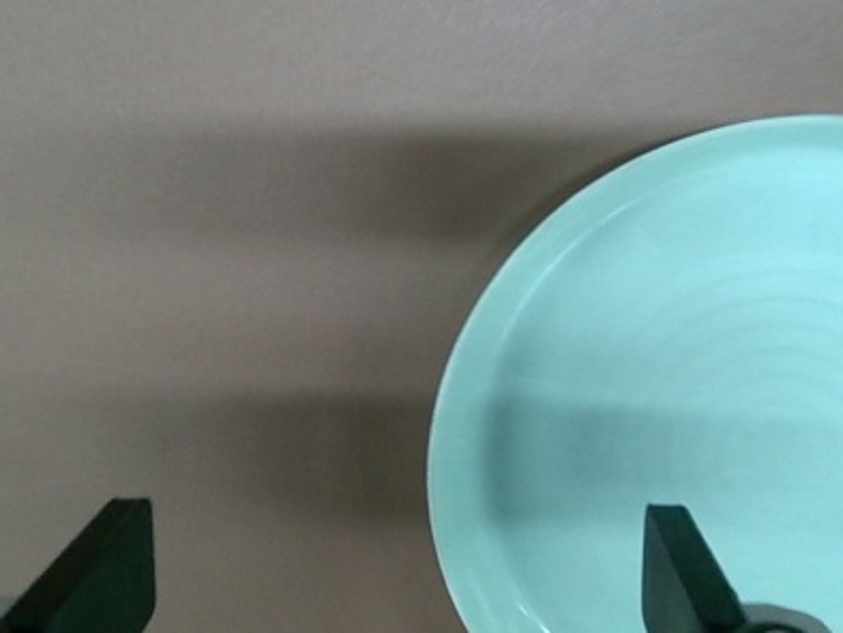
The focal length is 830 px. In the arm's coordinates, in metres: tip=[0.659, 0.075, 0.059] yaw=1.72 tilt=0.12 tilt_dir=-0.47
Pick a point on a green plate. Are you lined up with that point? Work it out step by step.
Green plate: pixel (811, 391)
Where the gripper would land: (430, 394)
Offset right in the image ≈ 0.101 m
Offset up in the image ≈ 0.003 m
Image right, in the arm's axes = (cos(yaw), sin(yaw)) = (cos(1.72), sin(1.72)) = (-0.149, 0.989)
Image up, in the arm's axes = (-sin(yaw), cos(yaw)) = (-0.989, -0.149)
Move = offset right · image right + offset up · image up = 0.101 · (-0.149, 0.989) + 0.003 · (-0.989, -0.149) = (-0.018, 0.099) m
New position = tip + move = (0.659, 0.075) + (-0.018, 0.099) = (0.641, 0.174) m
Distance to move = √((-0.018)² + 0.099²) = 0.101 m
Lined up (within 0.02 m)? 0.101 ≥ 0.02, so no
